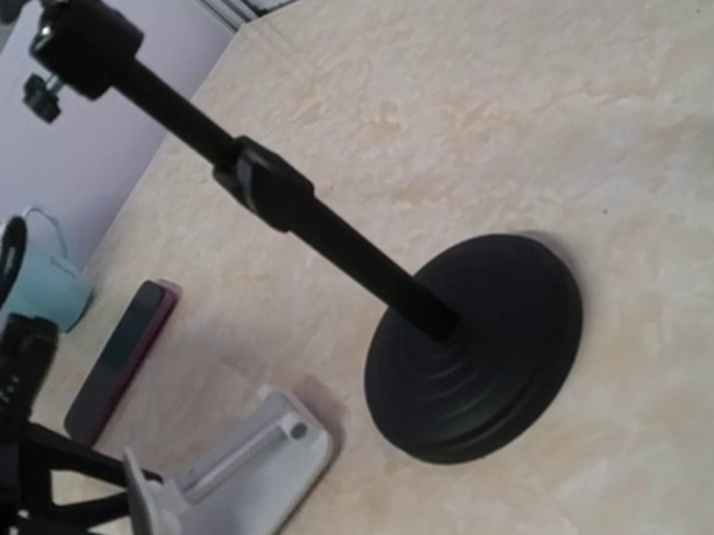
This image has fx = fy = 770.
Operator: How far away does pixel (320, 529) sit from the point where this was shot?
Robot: Approximately 13.8in
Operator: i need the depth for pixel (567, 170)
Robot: Approximately 14.5in
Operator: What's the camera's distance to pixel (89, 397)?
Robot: Approximately 24.1in
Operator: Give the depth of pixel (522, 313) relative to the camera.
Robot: Approximately 12.3in
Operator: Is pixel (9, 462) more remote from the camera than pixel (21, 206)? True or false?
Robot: False
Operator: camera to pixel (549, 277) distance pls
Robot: Approximately 12.4in
